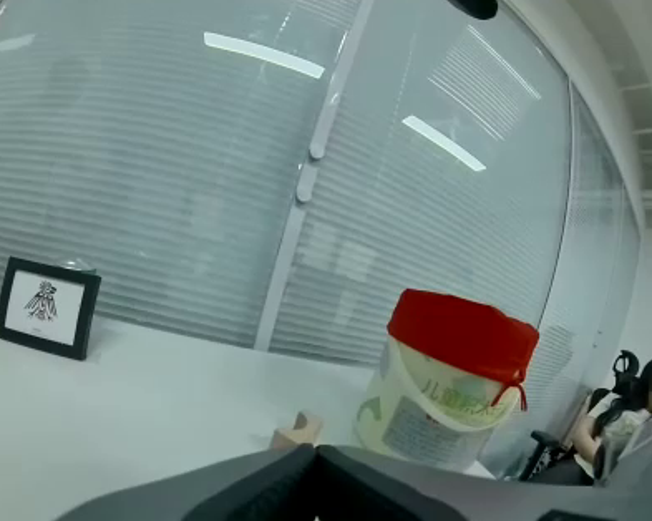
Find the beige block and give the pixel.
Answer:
[297, 430]

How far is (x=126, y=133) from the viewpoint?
400mm

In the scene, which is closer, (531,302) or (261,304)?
(261,304)

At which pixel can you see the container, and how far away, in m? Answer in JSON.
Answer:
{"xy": [457, 380], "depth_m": 0.205}

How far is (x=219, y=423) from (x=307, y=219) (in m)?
0.411

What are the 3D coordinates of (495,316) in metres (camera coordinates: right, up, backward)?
(0.156, -0.044, -0.203)

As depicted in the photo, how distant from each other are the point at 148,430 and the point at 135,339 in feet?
0.698

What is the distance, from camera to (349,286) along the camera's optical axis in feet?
1.850

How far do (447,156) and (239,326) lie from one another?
0.666m

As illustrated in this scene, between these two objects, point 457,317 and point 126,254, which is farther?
point 126,254

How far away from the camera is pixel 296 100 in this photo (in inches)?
20.05

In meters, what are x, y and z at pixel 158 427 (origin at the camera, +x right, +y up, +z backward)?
(-0.160, -0.150, -0.172)

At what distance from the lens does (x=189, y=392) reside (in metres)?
0.246

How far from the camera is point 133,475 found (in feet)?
0.364

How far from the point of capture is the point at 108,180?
0.392 metres

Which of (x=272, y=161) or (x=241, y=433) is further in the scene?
(x=272, y=161)

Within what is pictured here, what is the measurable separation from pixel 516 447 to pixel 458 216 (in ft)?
4.505

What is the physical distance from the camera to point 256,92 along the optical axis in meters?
0.482

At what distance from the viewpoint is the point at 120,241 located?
405mm
